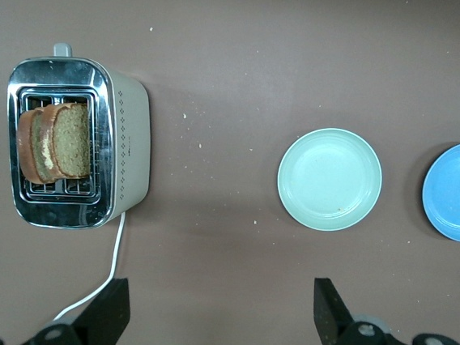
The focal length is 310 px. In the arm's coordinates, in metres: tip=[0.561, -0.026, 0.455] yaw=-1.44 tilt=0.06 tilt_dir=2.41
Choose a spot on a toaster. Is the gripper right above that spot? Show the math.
Toaster: at (83, 202)
Spot straight below the gripper: (248, 167)
Offset right in the image ~ -0.235 m
Offset up in the image ~ -0.025 m
Image right, in the arm's axes = (cos(yaw), sin(yaw)) = (cos(-1.44), sin(-1.44)) = (0.130, -0.991)
Image up, in the arm's axes = (-sin(yaw), cos(yaw)) = (0.991, 0.130)
Move = offset right * image right + offset up * image up = -0.235 * (0.130, -0.991) + (-0.025) * (0.991, 0.130) = (-0.055, 0.230) m
Goal = tip + move = (0.561, -0.026) + (-0.055, 0.230) = (0.506, 0.204) m
Distance to move = sqrt((-0.055)**2 + 0.230**2) = 0.236 m
Lined up (within 0.02 m)? 0.236 >= 0.02, so no
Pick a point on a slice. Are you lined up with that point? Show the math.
Slice: at (66, 154)
Spot straight below the gripper: (248, 167)
Offset right in the image ~ -0.243 m
Offset up in the image ~ 0.049 m
Image right, in the arm's axes = (cos(yaw), sin(yaw)) = (cos(-1.44), sin(-1.44)) = (0.130, -0.991)
Image up, in the arm's axes = (-sin(yaw), cos(yaw)) = (0.991, 0.130)
Move = offset right * image right + offset up * image up = -0.243 * (0.130, -0.991) + 0.049 * (0.991, 0.130) = (0.017, 0.247) m
Goal = tip + move = (0.561, -0.026) + (0.017, 0.247) = (0.578, 0.221) m
Distance to move = sqrt(0.017**2 + 0.247**2) = 0.248 m
Lined up (within 0.02 m)? 0.248 >= 0.02, so no
